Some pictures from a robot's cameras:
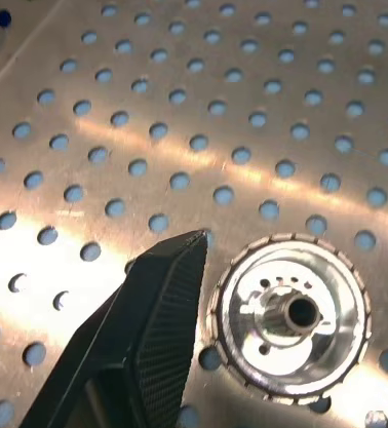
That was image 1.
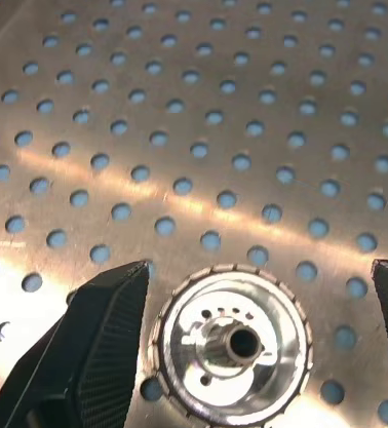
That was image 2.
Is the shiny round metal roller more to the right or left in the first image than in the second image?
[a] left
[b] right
[b]
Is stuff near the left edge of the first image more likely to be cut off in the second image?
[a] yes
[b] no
[a]
